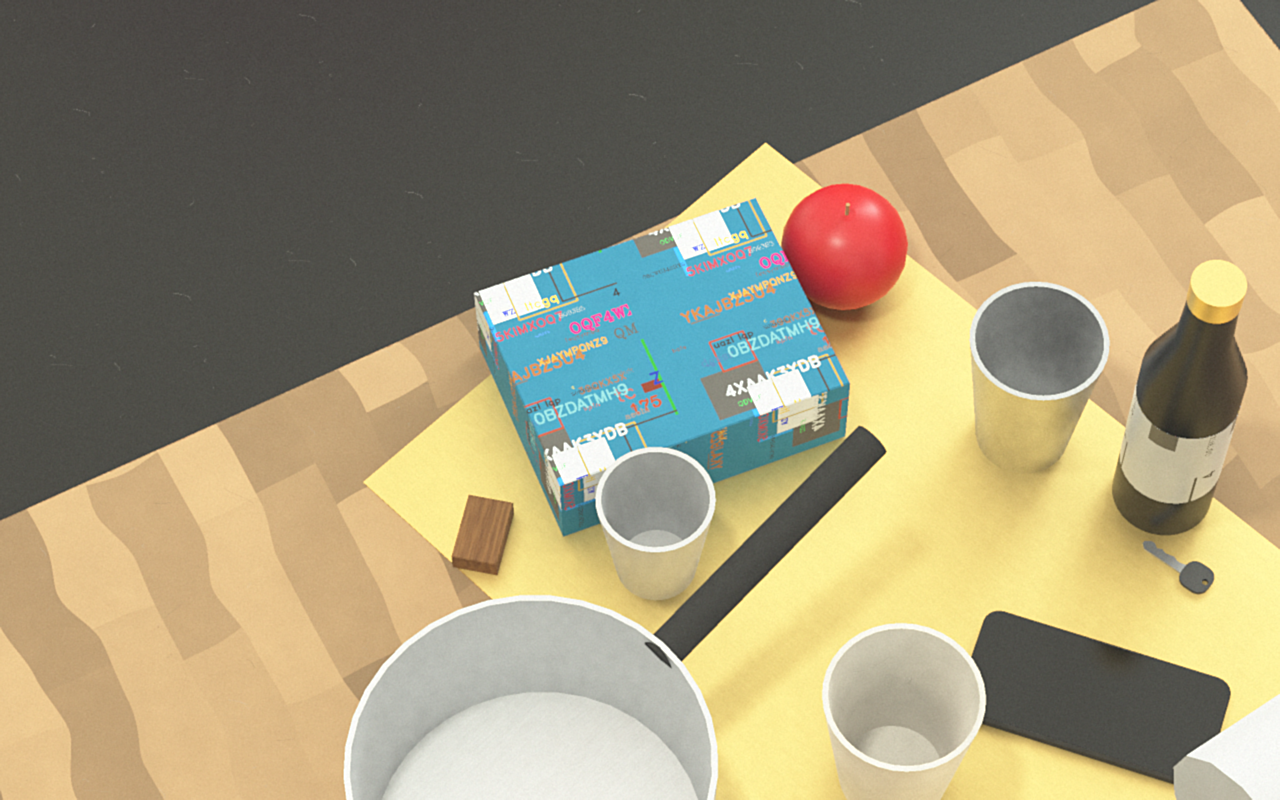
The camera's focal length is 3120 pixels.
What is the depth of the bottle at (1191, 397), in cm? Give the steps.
Physical span ≈ 5.9 cm
Edges: (1136, 382), (1238, 411)
Span in pixels = √((1238 − 1136)² + (411 − 382)²) = 106 px
Distance = focal length × physical span / span in pixels = 3120 × 5.9 / 106 = 173.7 cm
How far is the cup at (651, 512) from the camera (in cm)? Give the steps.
Physical span ≈ 8.9 cm
Edges: (629, 589), (670, 449)
Span in pixels = √((670 − 629)² + (589 − 449)²) = 146 px
Distance = focal length × physical span / span in pixels = 3120 × 8.9 / 146 = 190.2 cm
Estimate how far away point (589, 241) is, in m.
2.77
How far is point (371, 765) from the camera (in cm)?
173.6
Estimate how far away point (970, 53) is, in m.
2.88
